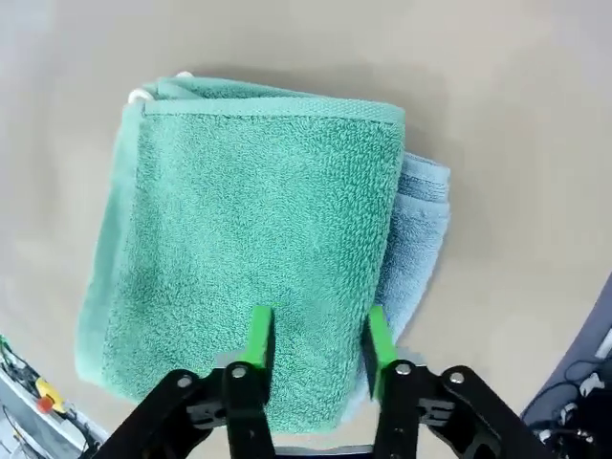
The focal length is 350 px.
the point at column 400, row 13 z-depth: 15.8 centimetres
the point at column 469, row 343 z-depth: 20.0 centimetres
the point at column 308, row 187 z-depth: 14.5 centimetres
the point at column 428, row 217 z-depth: 16.0 centimetres
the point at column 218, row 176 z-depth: 15.7 centimetres
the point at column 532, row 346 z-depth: 19.0 centimetres
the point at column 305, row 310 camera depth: 15.6 centimetres
